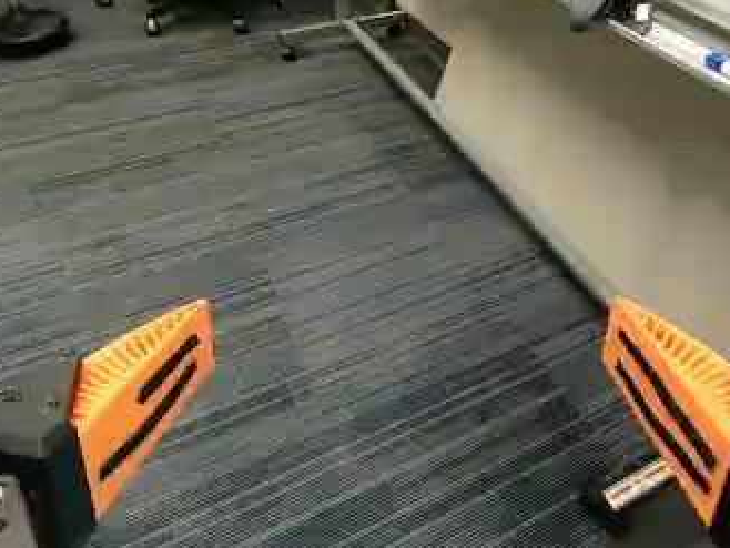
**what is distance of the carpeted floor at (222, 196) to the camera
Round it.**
The carpeted floor at (222, 196) appears at a camera distance of 5 feet.

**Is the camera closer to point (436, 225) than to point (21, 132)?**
yes

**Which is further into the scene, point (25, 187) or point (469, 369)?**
Between point (25, 187) and point (469, 369), the one lying at greater depth is point (25, 187).

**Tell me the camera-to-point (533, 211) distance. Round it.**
In this image, the depth of point (533, 211) is roughly 4 feet.

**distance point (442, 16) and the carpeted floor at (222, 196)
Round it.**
The vector from point (442, 16) to the carpeted floor at (222, 196) has a length of 4 feet.

